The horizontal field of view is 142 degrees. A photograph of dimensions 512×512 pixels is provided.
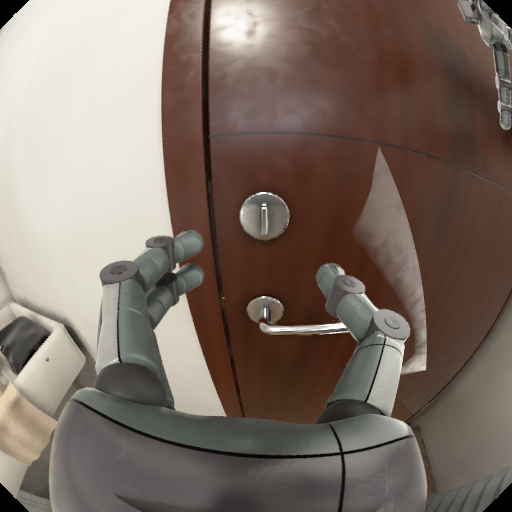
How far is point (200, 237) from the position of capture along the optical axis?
0.119 metres

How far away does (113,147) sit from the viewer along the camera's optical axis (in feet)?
0.701

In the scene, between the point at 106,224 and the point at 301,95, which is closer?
the point at 301,95

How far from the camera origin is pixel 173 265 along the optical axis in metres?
0.105

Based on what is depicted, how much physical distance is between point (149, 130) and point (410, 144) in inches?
13.46

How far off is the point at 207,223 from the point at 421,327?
1.536 ft

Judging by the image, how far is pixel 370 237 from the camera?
25.2cm

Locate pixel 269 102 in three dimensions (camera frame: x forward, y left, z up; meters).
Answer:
(0.189, -0.015, 0.175)

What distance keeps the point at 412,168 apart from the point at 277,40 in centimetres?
23.9

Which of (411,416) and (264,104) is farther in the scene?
(411,416)

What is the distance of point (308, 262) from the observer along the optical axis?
0.273m

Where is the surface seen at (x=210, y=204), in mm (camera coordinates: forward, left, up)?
(253, 58, 66)

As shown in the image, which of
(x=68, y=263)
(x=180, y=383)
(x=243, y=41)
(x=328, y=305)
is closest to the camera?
(x=328, y=305)

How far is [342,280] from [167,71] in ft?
0.974

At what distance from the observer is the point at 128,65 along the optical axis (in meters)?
0.158

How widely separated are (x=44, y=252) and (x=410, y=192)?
0.721m

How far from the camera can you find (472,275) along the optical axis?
26.5 centimetres

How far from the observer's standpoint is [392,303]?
0.979ft

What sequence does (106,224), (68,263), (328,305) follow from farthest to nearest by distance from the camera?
(68,263), (106,224), (328,305)

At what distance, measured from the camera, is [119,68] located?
158 mm

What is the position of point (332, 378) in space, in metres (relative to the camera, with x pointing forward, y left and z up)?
(0.400, -0.179, -0.286)

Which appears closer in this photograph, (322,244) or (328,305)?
(328,305)

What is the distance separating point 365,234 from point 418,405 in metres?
0.997
